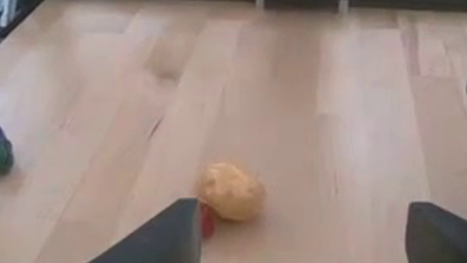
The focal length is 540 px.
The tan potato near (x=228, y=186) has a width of 5 cm.
